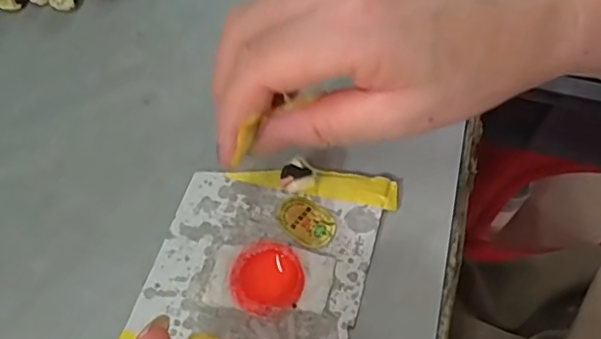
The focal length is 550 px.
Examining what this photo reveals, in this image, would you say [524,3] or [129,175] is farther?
[129,175]

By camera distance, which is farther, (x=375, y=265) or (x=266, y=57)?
(x=375, y=265)

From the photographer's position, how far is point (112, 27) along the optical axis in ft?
1.004

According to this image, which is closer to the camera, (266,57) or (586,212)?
(266,57)

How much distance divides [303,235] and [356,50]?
3.60 inches

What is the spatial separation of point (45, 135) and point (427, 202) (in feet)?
0.619

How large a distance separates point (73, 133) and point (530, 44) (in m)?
0.211

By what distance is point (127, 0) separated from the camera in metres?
0.315

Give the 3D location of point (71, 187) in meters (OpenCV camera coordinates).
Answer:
(-0.108, 0.009, 0.257)

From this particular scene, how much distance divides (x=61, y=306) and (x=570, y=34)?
0.758ft

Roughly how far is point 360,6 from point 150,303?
0.477 ft

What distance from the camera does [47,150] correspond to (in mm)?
266

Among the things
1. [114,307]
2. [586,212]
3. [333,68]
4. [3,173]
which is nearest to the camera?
[333,68]

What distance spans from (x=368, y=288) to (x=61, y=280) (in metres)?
0.132

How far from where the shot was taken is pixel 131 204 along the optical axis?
25.3cm

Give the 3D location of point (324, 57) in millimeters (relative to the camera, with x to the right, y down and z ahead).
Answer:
(8, -38, 187)

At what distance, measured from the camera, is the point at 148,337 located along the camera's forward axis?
0.165 m

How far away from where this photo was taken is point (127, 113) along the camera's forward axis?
0.279 meters

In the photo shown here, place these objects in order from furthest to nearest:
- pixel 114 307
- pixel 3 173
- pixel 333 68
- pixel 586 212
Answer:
pixel 586 212
pixel 3 173
pixel 114 307
pixel 333 68

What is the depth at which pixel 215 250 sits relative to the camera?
0.788 ft

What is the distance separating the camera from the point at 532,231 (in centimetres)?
108.6

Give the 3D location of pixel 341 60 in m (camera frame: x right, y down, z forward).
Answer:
(0.014, -0.037, 0.187)

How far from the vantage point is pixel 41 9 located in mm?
310
